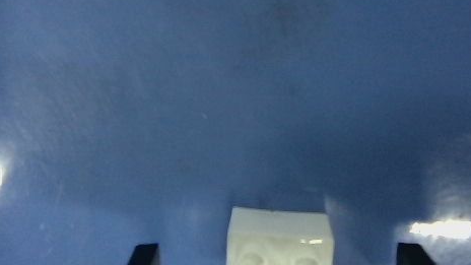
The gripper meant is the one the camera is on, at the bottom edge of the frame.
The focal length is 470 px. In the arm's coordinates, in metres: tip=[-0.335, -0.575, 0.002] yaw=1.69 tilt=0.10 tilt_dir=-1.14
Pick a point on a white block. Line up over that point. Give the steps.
White block: pixel (280, 251)
Where the gripper would land: (280, 256)
Offset right in the picture ≈ 0.001 m
Offset up in the picture ≈ 0.009 m
Picture right, in the arm's axes = (cos(yaw), sin(yaw)) = (cos(1.69), sin(1.69)) = (-0.119, 0.993)
Picture up, in the arm's axes = (-sin(yaw), cos(yaw)) = (-0.993, -0.119)
Move = offset right × picture right + offset up × picture up = 0.001 × (-0.119, 0.993) + 0.009 × (-0.993, -0.119) = (-0.009, 0.000) m
Goal = tip + move = (-0.335, -0.575) + (-0.009, 0.000) = (-0.344, -0.575) m
Distance to move = √((-0.009)² + 0.000²) = 0.009 m
Lined up before moving (within 0.02 m)? 0.009 < 0.02, so yes
